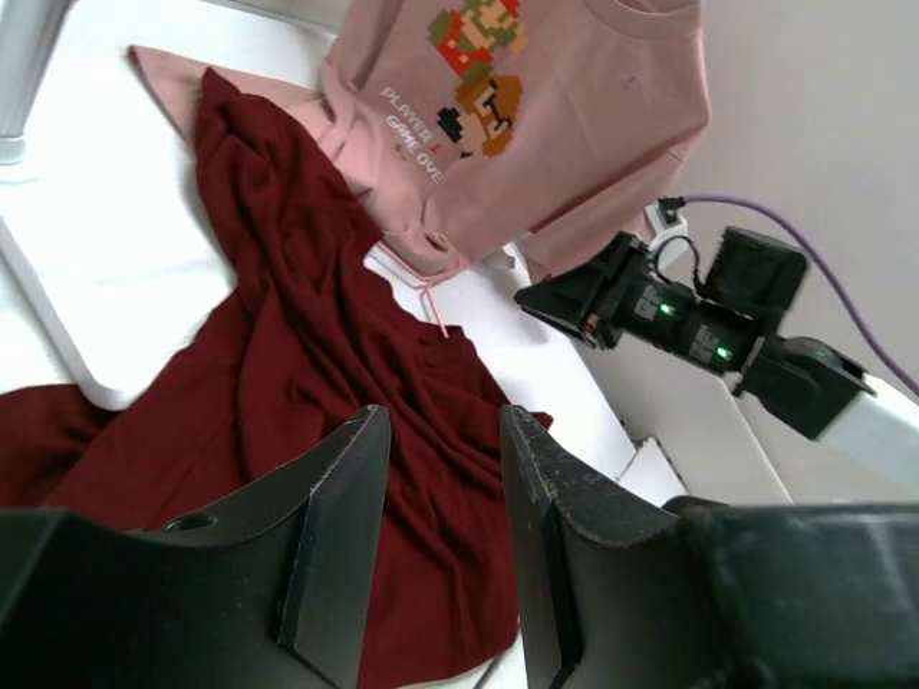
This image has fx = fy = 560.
The sideways correction needed to align the end effector with the t-shirt at (310, 343) is 117 millimetres to the left.
The t-shirt at (310, 343) lies ahead of the gripper tips, along the gripper axis, by 211 millimetres.
